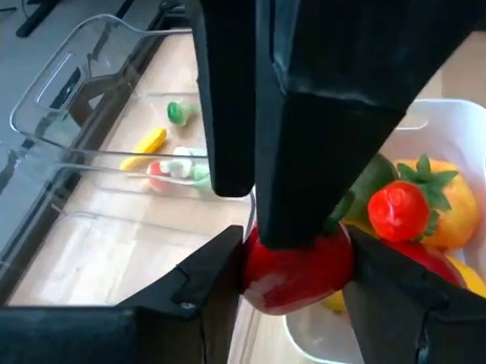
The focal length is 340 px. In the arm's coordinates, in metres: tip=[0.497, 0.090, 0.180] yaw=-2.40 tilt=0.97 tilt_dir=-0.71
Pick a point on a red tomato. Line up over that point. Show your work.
Red tomato: pixel (294, 276)
Going straight down, the gripper lands at: (294, 238)
Offset right in the image ≈ 0.001 m
Offset up in the image ≈ -0.018 m
Image right, in the arm's axes = (cos(yaw), sin(yaw)) = (cos(-2.40), sin(-2.40)) = (-0.737, -0.675)
Image up, in the arm's axes = (-sin(yaw), cos(yaw)) = (0.675, -0.737)
Move = offset right × image right + offset up × image up = 0.001 × (-0.737, -0.675) + (-0.018) × (0.675, -0.737) = (-0.013, 0.013) m
New position = tip + move = (0.497, 0.090) + (-0.013, 0.013) = (0.484, 0.103) m
Distance to move = √((-0.013)² + 0.013²) = 0.018 m
Lined up to begin with (within 0.02 m)? 0.018 < 0.02, so yes
